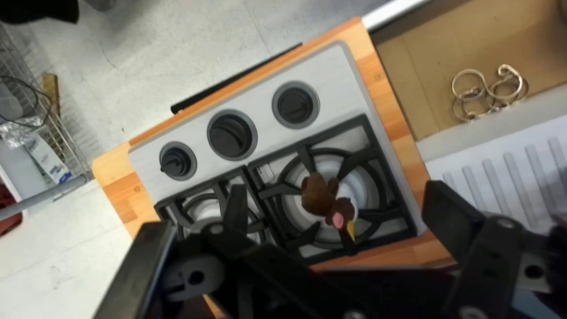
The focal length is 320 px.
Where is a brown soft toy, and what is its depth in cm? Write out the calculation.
Pixel: (321, 204)
Endpoints: (302, 182), (353, 215)
Size in pixels = √((353 - 302)² + (215 - 182)²) = 61 px
Real size ≈ 5.9 cm
Depth = focal length · real size / size in pixels = 320 · 5.9 / 61 = 31.0 cm
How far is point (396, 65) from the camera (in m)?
0.39
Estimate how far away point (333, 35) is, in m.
0.32
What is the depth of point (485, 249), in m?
0.09
